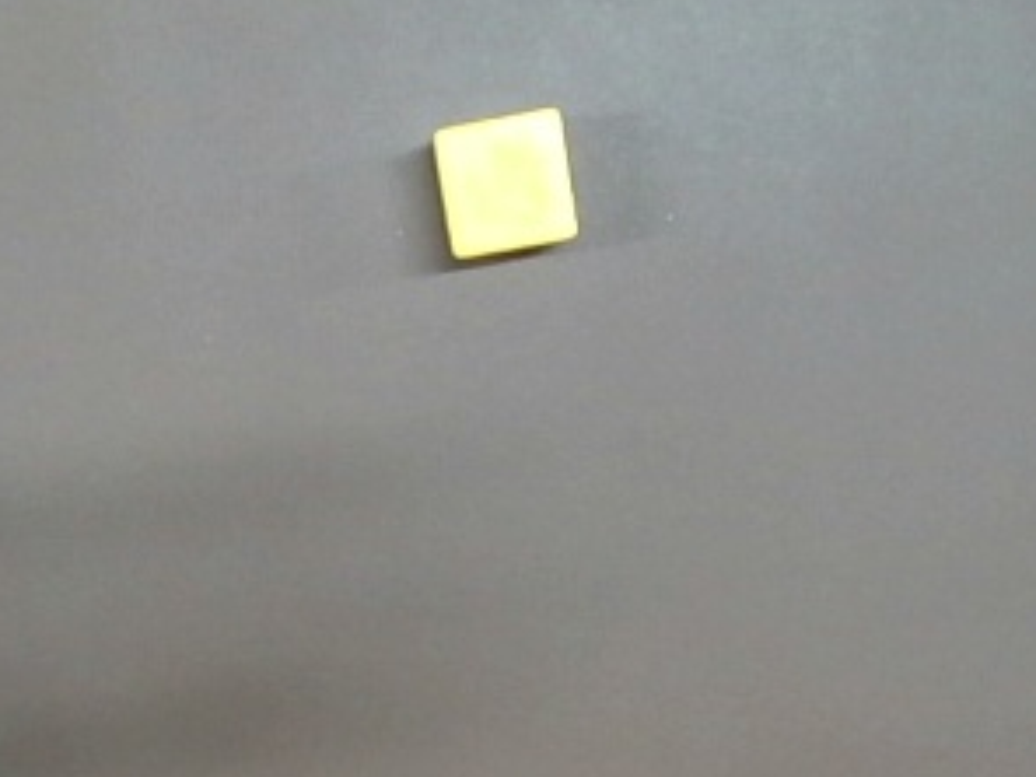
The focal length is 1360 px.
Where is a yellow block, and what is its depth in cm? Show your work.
Pixel: (505, 180)
Endpoints: (494, 116), (518, 251)
Size in pixels = sqrt((518 - 494)**2 + (251 - 116)**2) = 137 px
Physical size ~ 5.1 cm
Depth = focal length * physical size / size in pixels = 1360 * 5.1 / 137 = 50.6 cm
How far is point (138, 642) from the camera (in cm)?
62.0
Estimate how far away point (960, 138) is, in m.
0.56
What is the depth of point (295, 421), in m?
0.59
